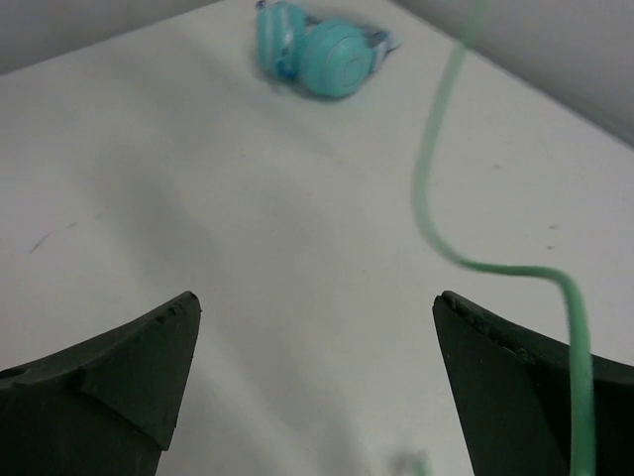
Give me the range from the camera to the spot at pixel 125,52. Estimated at 50.3 cm.
camera to the spot at pixel 296,30 distance pls 43.1 cm or so.
Give me the direct distance from the teal headphones at pixel 321,45 to the spot at pixel 395,443. Approximately 38.7 cm.
Estimate the distance between the camera and the teal headphones at pixel 321,45. Approximately 41.8 cm.
Distance from camera: which is greater, the spot at pixel 595,51 or the spot at pixel 395,443? Farther: the spot at pixel 595,51
Identify the one closer to the camera: the spot at pixel 481,269 or the spot at pixel 483,403. Going with the spot at pixel 483,403.
Are the camera and the spot at pixel 328,370 less than 20 cm apart? Yes or no? No
